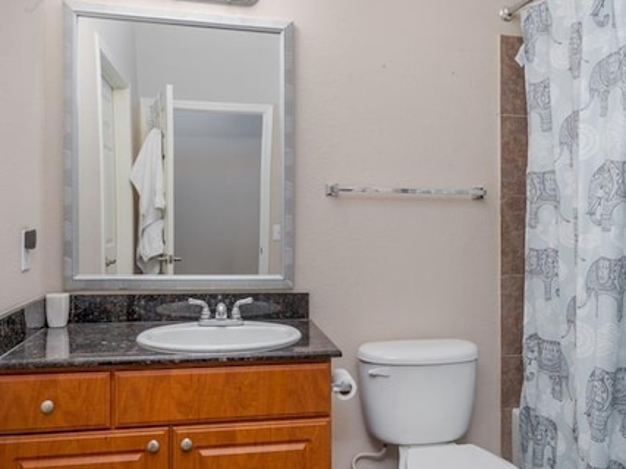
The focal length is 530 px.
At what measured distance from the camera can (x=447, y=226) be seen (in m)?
2.15

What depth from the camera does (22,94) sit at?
1.71 m

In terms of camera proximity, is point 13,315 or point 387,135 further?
point 387,135

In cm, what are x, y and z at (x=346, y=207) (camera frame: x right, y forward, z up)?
(13, 209, 11)

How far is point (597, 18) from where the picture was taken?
1646 millimetres

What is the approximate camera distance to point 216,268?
2.01 metres

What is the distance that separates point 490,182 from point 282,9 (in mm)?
1081

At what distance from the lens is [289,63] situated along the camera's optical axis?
2019 mm

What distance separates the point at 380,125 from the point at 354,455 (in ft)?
4.28

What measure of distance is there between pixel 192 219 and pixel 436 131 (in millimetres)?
1022

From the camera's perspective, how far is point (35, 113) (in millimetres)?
1833

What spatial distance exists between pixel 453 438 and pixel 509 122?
50.4 inches

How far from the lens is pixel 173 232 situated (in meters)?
1.99

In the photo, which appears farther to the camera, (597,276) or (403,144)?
(403,144)

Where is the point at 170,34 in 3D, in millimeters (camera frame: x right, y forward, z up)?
(-518, 1977, 733)

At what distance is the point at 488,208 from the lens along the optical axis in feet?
7.15

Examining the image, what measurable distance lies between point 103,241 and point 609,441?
1801 millimetres

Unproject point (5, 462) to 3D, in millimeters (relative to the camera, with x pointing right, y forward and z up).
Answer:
(-789, 1415, -585)

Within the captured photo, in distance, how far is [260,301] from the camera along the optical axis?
1.99 meters

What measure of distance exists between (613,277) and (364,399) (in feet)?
3.19
